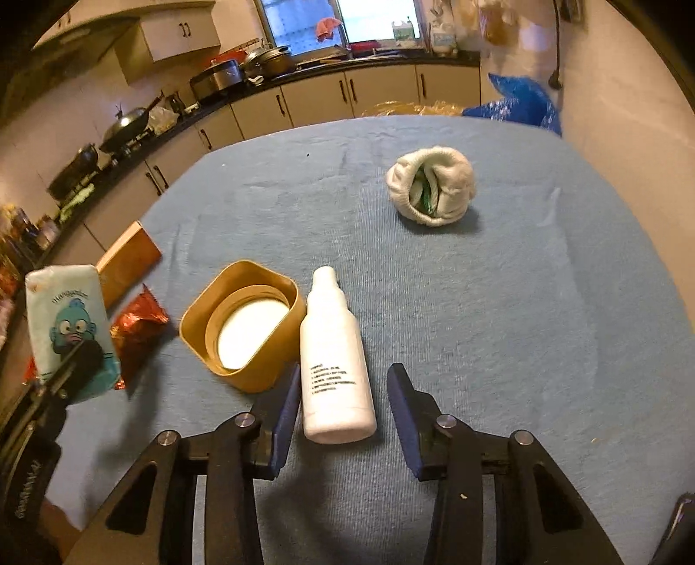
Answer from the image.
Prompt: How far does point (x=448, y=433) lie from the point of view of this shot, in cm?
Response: 6.9 centimeters

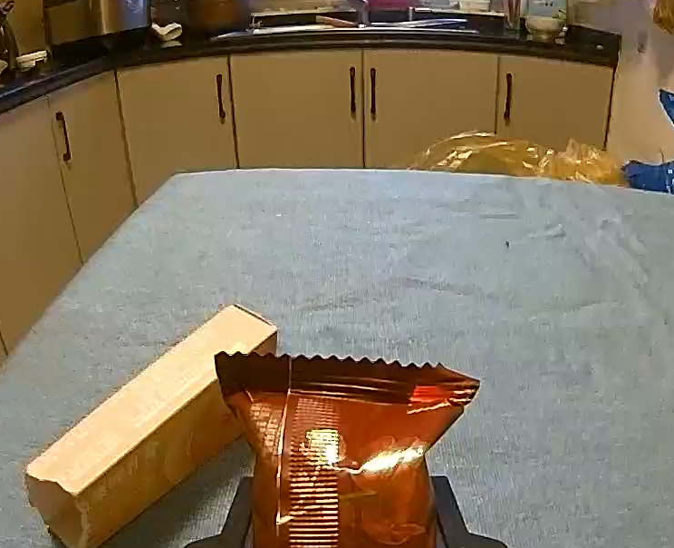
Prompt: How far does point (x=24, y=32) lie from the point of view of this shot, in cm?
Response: 170.7 centimeters

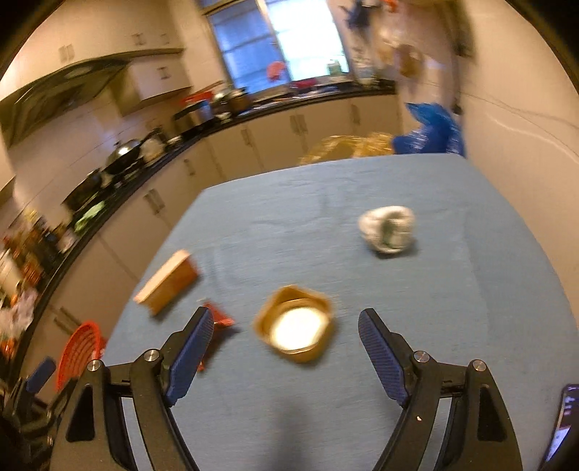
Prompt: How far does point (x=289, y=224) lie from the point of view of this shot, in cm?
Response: 35.7 centimeters

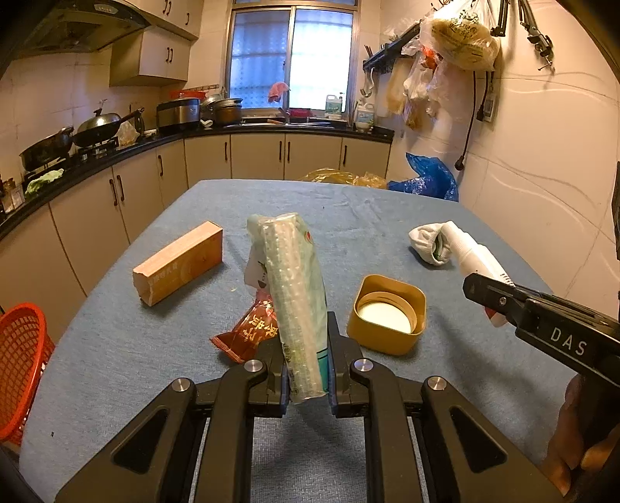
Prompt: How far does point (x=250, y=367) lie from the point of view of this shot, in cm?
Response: 7.7 centimeters

